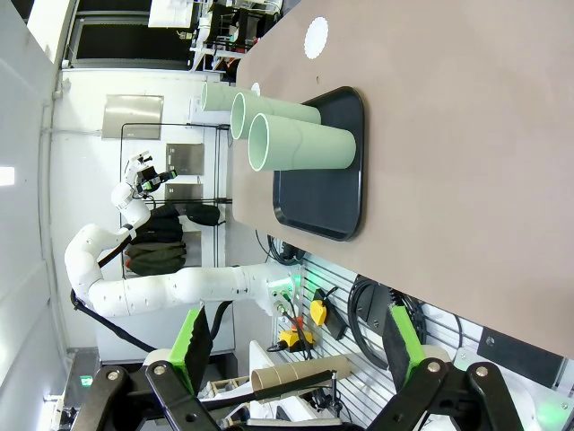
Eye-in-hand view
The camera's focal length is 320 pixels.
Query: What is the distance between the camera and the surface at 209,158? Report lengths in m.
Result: 4.280m
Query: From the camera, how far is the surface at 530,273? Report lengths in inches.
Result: 10.1in
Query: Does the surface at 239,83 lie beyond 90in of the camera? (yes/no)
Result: no
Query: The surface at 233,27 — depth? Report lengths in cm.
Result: 281.1cm
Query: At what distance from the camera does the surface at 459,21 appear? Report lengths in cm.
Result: 30.2cm
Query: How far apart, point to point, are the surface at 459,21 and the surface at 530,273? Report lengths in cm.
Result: 30.2cm
